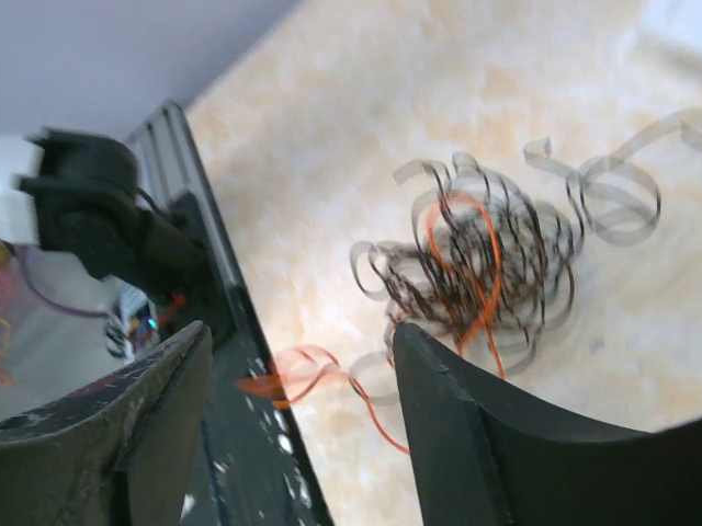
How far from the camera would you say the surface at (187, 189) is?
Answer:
19.7 in
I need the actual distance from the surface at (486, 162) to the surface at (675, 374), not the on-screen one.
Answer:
6.5 in
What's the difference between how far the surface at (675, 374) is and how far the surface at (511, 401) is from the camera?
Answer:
5.1 in
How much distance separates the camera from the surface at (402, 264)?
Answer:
12.4 in
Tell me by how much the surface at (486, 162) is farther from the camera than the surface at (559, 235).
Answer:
2.0 in
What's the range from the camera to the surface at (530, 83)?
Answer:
13.1 in
